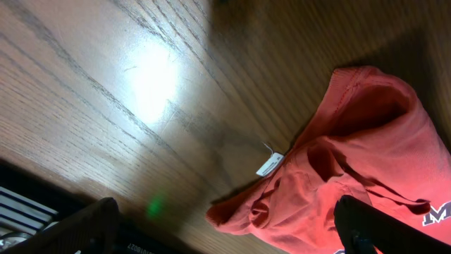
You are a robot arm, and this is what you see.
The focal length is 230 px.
1. How far does the white tag at (x=276, y=158) lie from the point of view of this shot? In m, please. Round it.
0.21 m.
2. From the tips of the fingers, how far forward along the approach axis is the cloth at (x=368, y=154)? In m, please. Round it.
0.08 m.
3. The cloth at (x=368, y=154) is to the right of the end effector, true? (Y/N)
Y.
4. Relative to where the hand is now, is the white tag at (x=276, y=158) left or right?
Right.
